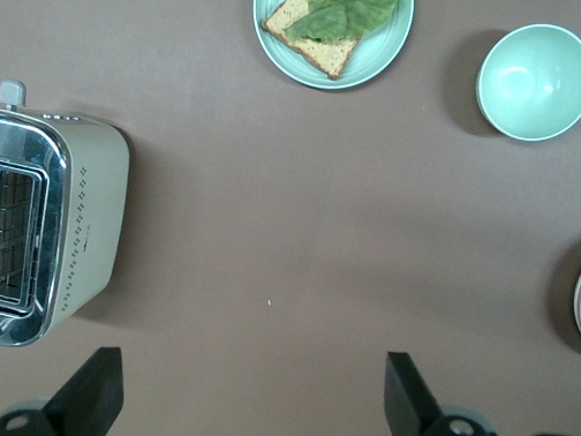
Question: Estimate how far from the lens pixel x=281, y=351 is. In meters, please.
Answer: 0.652 meters.

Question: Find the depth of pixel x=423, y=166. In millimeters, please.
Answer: 600 millimeters.

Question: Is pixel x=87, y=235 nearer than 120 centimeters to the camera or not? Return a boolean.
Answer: True

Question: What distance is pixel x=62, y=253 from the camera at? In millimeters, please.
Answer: 465 millimeters.

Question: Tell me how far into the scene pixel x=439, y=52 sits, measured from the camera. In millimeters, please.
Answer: 574 millimeters.

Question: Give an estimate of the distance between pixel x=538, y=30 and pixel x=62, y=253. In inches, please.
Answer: 23.6 inches.

